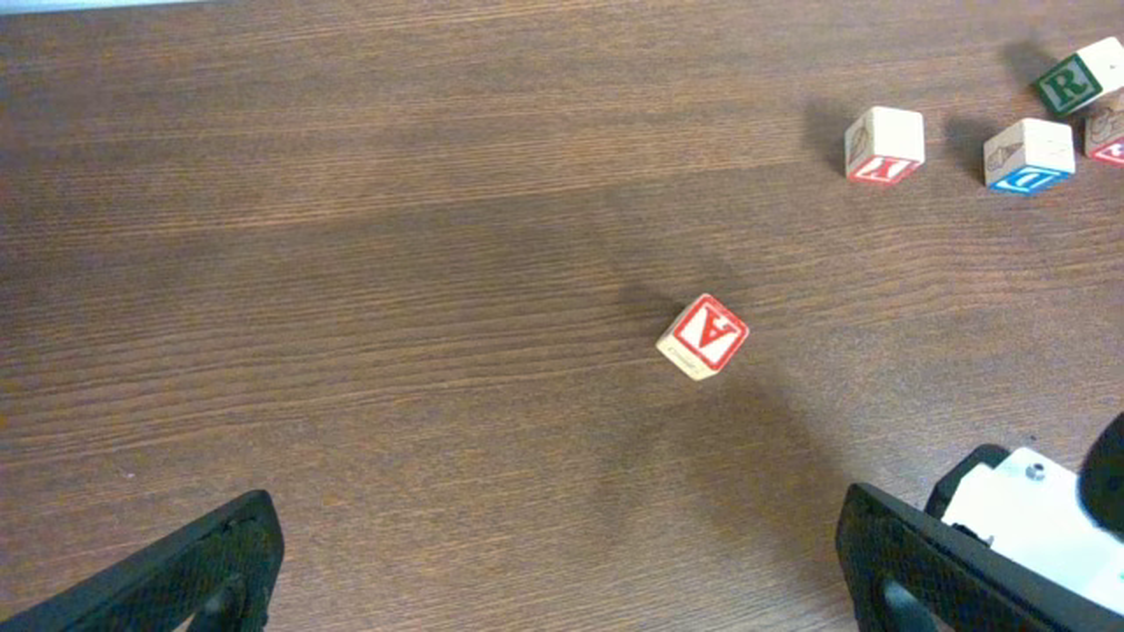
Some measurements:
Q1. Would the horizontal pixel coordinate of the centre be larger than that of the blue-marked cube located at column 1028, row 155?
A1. no

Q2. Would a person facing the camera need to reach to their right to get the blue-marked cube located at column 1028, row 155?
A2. no

